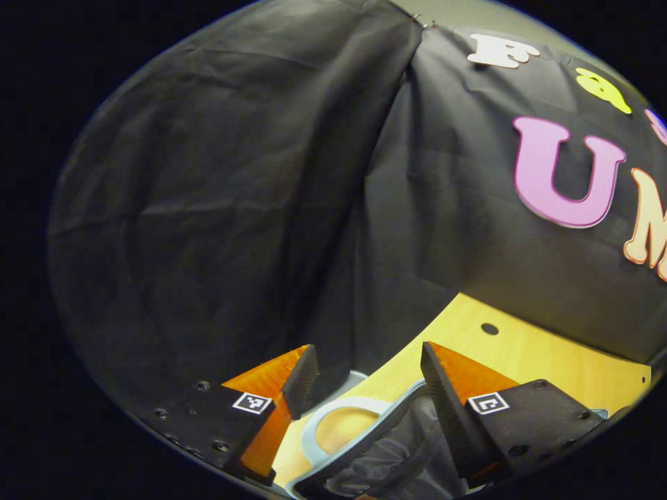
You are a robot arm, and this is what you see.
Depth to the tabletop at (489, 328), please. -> 420mm
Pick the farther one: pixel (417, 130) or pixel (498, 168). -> Pixel (417, 130)
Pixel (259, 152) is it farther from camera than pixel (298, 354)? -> Yep
